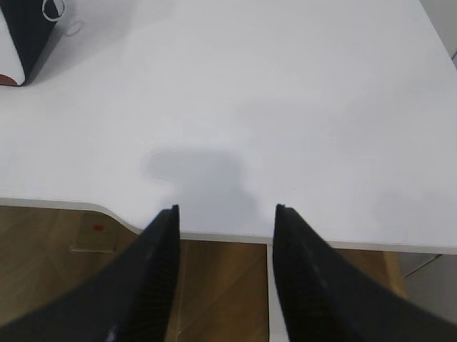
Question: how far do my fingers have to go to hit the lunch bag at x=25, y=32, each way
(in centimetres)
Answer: Left: 21.2 centimeters, then up: 3.9 centimeters, then forward: 31.1 centimeters.

